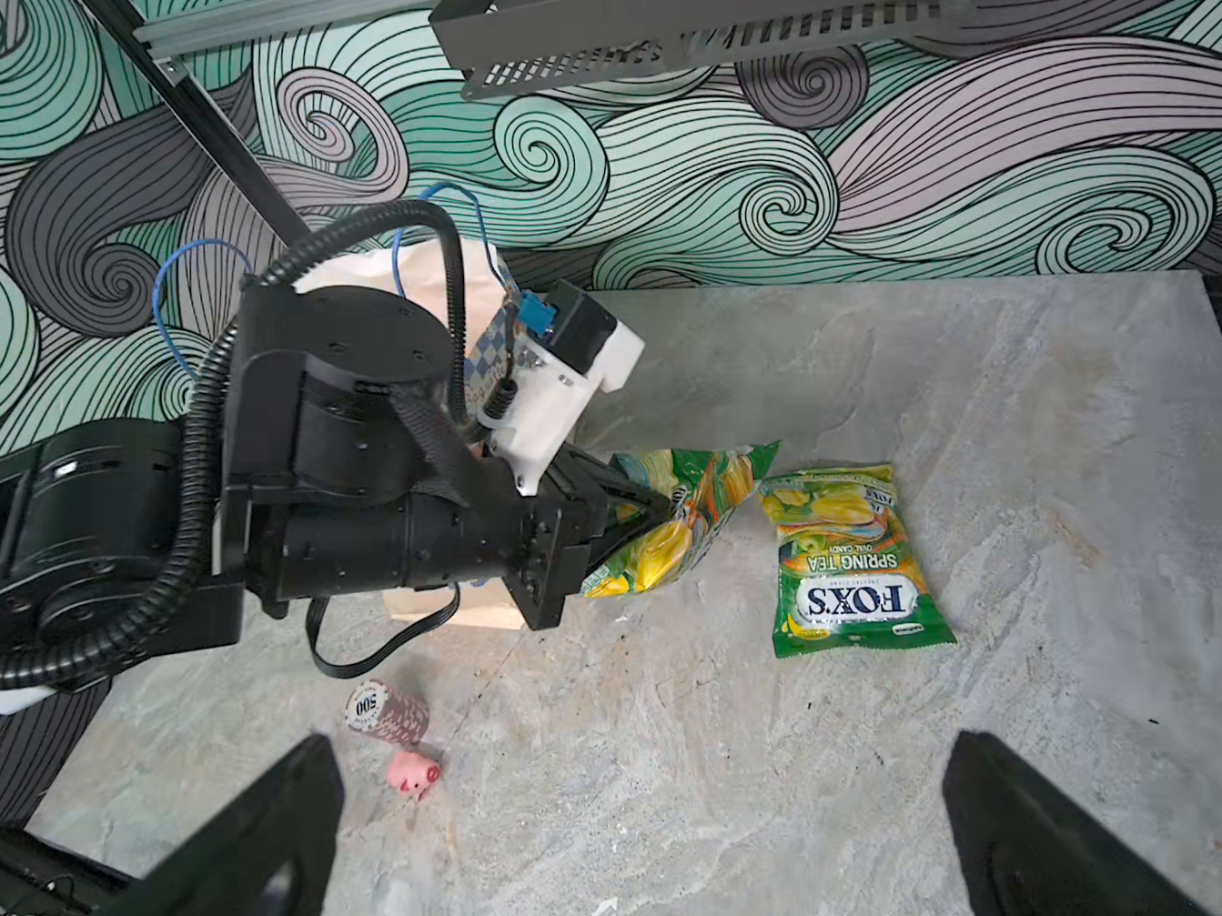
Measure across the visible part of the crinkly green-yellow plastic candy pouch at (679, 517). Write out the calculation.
True size ≈ 7.6 cm
Opposite edges: (675, 450), (683, 574)
Size in pixels = √((683 - 675)² + (574 - 450)²) = 124 px
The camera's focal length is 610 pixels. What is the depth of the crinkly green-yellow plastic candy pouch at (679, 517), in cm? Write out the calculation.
Distance = focal length × true size / size in pixels = 610 × 7.6 / 124 = 37.4 cm
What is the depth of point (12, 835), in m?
0.625
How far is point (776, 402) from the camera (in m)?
0.674
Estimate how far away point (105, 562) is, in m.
0.195
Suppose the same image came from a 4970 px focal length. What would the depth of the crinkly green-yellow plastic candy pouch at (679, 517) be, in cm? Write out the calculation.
Distance = focal length × true size / size in pixels = 4970 × 7.6 / 124 = 304.6 cm
